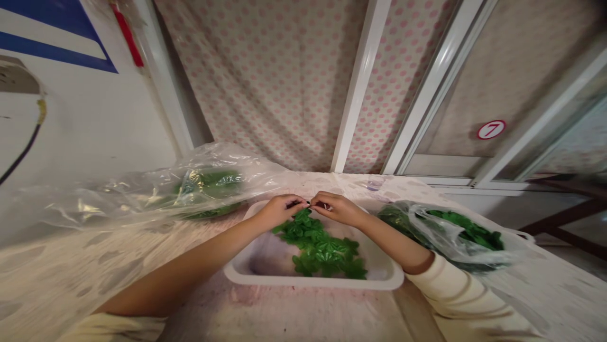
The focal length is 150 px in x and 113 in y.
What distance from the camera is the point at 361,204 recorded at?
49.4 centimetres

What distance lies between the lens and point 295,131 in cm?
77.4

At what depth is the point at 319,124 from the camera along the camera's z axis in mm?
737

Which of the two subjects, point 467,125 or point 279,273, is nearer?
point 279,273

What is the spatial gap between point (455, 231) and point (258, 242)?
375 millimetres

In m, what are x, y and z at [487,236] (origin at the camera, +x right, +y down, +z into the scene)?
(0.409, 0.186, 0.319)

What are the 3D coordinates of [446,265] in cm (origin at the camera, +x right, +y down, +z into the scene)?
(22.7, 19.0, 22.7)

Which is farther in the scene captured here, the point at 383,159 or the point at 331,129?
the point at 383,159

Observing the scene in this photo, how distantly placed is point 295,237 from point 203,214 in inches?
9.51

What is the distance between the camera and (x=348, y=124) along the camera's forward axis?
25.66 inches

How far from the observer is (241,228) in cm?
25.4

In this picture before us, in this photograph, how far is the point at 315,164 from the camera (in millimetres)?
928

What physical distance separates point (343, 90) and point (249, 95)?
1.403 ft

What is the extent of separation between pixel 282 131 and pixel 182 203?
0.614 m

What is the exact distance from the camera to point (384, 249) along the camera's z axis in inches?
10.15

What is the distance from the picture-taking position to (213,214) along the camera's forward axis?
14.91 inches

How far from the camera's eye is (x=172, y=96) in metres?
0.628

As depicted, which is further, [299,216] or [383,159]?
[383,159]

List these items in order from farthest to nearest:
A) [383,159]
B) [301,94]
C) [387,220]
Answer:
[383,159], [301,94], [387,220]

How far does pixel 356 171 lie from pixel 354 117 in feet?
1.460

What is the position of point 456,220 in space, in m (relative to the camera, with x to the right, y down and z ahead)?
(0.352, 0.145, 0.328)

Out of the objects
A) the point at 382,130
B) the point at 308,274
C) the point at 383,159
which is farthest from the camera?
the point at 383,159

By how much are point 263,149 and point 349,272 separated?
764 mm
